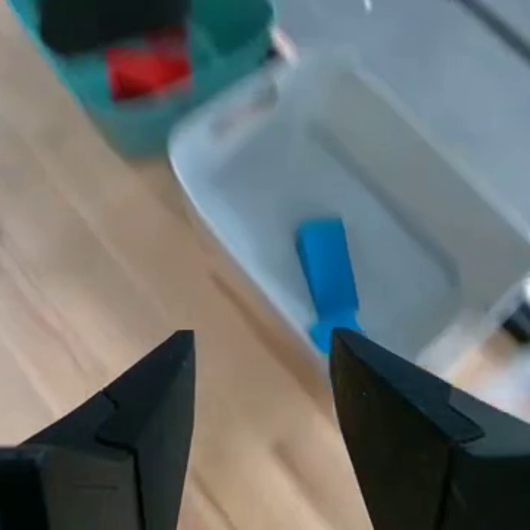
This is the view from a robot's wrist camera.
Q1. Which side of the image would the blue block at column 329, row 273 move toward on its way to the grey bin at column 435, row 221, the left or the right?
A1. right

Q2. Would a 7 cm gap between the fingers be wide enough for the blue block at column 329, row 273?
A2. yes

